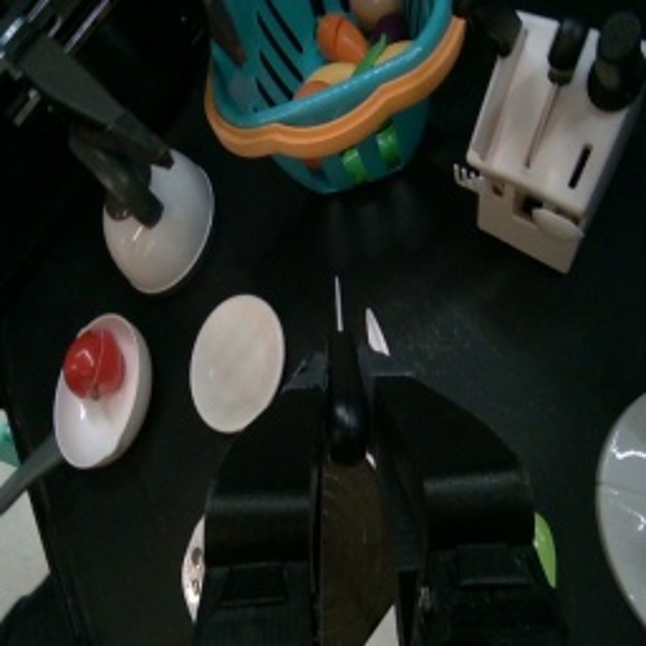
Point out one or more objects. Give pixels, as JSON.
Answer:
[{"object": "knife block", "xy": [548, 147]}, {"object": "thin blade", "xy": [339, 324]}, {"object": "teal basket", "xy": [339, 89]}, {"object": "white round lid", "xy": [240, 354]}]

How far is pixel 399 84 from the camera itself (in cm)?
24.7

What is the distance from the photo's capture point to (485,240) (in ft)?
0.972

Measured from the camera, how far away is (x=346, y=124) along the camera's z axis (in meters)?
0.257

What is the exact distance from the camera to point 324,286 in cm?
33.6
